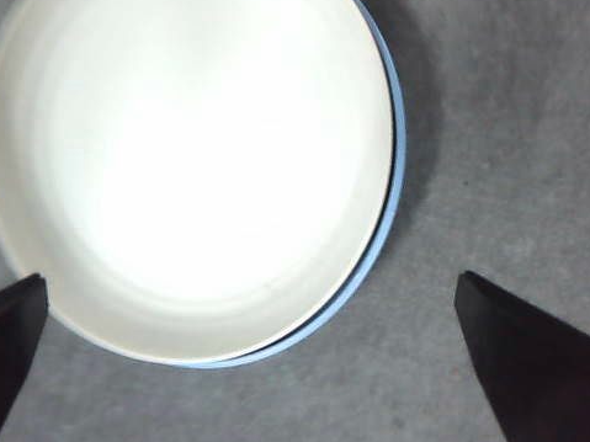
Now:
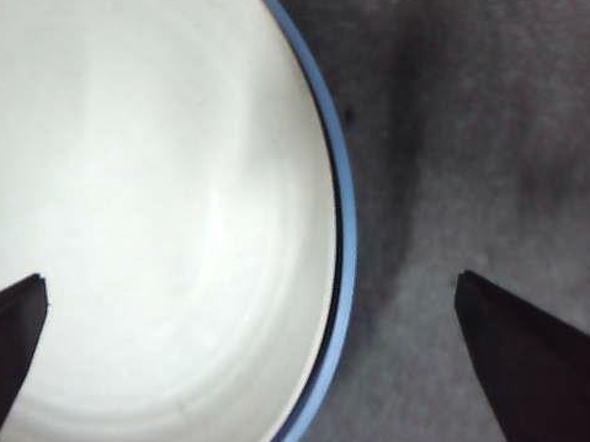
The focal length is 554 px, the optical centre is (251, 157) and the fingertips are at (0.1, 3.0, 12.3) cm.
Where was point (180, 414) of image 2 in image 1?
[267, 290]
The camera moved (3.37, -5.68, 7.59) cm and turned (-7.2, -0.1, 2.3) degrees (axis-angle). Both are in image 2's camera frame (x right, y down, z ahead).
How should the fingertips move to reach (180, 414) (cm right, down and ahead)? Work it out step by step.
In image 1: (267, 290)
Lens distortion: small
Without the rotation = (267, 290) rotated by (7.2, 0.1, -2.3) degrees = (271, 217)
Disparity in y = 217 - 414 = -197 px
Pixels from centre = 217 - 157 = 60 px
Depth = (focal length * move down - pixels from centre * move ahead) / disparity = (554 * (-5.68) - 60 * 7.59) / (-197) = (-3146.72 - 455.4) / (-197) = -3602.12 / (-197) = 18.3 cm
Right of the camera = (x - centre x) * depth / focal length = (180 - 251) * 18.3 / 554 = -2.3 cm
Down from the camera = (y - centre y) * depth / focal length = (414 - 157) * 18.3 / 554 = 8.5 cm
Offset = (right, down, depth) - fingertips = (-2.3, 8.5, 18.3) - (0.1, 3.0, 12.3) = (-2.4, 5.5, 6.0) cm
Would closing now pinch that exact spot? no
